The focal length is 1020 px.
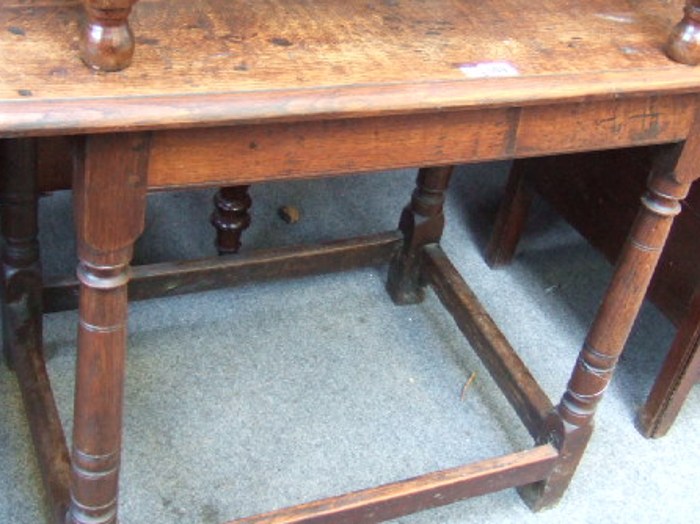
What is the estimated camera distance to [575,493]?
1617mm

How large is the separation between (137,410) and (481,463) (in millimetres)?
547

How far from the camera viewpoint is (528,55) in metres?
1.05

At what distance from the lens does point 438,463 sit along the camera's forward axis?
1.61m

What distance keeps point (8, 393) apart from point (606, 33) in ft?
3.46

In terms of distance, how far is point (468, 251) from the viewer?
211 centimetres

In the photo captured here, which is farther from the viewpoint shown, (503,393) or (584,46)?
(503,393)

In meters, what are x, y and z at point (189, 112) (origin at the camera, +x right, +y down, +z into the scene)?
(-0.14, -0.13, 0.87)

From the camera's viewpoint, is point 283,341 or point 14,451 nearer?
point 14,451

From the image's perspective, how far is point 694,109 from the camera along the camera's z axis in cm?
117

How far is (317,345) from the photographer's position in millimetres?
1795

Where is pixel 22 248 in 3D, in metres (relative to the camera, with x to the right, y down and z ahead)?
(-0.49, -0.02, 1.52)

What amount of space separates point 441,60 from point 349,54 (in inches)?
3.7

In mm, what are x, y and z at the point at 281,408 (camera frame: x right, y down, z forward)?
(-111, 237, 1657)

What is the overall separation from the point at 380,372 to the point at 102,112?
1.00m

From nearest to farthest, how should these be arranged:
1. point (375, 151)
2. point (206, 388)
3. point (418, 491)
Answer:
1. point (375, 151)
2. point (418, 491)
3. point (206, 388)

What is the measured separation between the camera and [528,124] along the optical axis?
1.08 meters

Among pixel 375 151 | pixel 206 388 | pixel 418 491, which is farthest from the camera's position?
pixel 206 388

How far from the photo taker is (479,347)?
1.69 m

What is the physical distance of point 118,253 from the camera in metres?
0.98

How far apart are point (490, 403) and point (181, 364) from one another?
52 centimetres

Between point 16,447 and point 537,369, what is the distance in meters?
0.89

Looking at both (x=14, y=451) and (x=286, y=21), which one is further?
(x=14, y=451)
